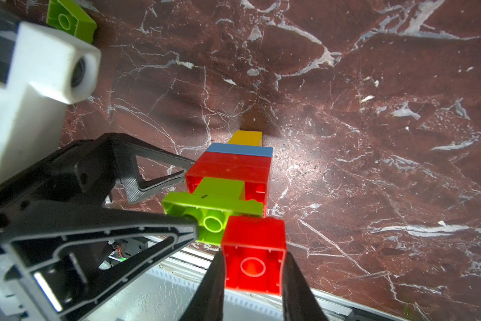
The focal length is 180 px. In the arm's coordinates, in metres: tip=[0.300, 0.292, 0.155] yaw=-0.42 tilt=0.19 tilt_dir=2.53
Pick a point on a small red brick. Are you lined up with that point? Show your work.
Small red brick: pixel (253, 255)
Going straight down, the gripper lands at: (253, 260)
Error right in the image ≈ 0.000 m
Error up in the image ≈ 0.004 m
Image right, in the arm's axes = (cos(yaw), sin(yaw)) = (cos(-0.42), sin(-0.42)) = (0.913, -0.408)
Image up, in the arm's axes = (-sin(yaw), cos(yaw)) = (0.408, 0.913)
Move = error right * image right + error up * image up = 0.000 * (0.913, -0.408) + 0.004 * (0.408, 0.913) = (0.002, 0.004) m
Target = tip + move = (0.300, 0.292) + (0.002, 0.004) = (0.302, 0.296) m
Distance to move = sqrt(0.002^2 + 0.004^2) = 0.004 m
Lined up (within 0.02 m)? 0.004 < 0.02, so yes
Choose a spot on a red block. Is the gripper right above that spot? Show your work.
Red block: pixel (232, 172)
Going straight down, the gripper lands at: (253, 260)
Error right in the image ≈ -0.027 m
Error up in the image ≈ 0.018 m
Image right, in the arm's axes = (cos(yaw), sin(yaw)) = (cos(-0.42), sin(-0.42)) = (0.913, -0.408)
Image up, in the arm's axes = (-sin(yaw), cos(yaw)) = (0.408, 0.913)
Move = error right * image right + error up * image up = -0.027 * (0.913, -0.408) + 0.018 * (0.408, 0.913) = (-0.017, 0.027) m
Target = tip + move = (0.300, 0.292) + (-0.017, 0.027) = (0.283, 0.319) m
Distance to move = sqrt((-0.017)^2 + 0.027^2) = 0.032 m
Lined up (within 0.02 m)? 0.032 >= 0.02, so no
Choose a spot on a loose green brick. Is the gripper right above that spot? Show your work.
Loose green brick: pixel (69, 21)
Going straight down, the gripper lands at: (253, 260)
Error right in the image ≈ -0.221 m
Error up in the image ≈ 0.129 m
Image right, in the arm's axes = (cos(yaw), sin(yaw)) = (cos(-0.42), sin(-0.42)) = (0.913, -0.408)
Image up, in the arm's axes = (-sin(yaw), cos(yaw)) = (0.408, 0.913)
Move = error right * image right + error up * image up = -0.221 * (0.913, -0.408) + 0.129 * (0.408, 0.913) = (-0.149, 0.208) m
Target = tip + move = (0.300, 0.292) + (-0.149, 0.208) = (0.151, 0.500) m
Distance to move = sqrt((-0.149)^2 + 0.208^2) = 0.256 m
Lined up (within 0.02 m)? 0.256 >= 0.02, so no
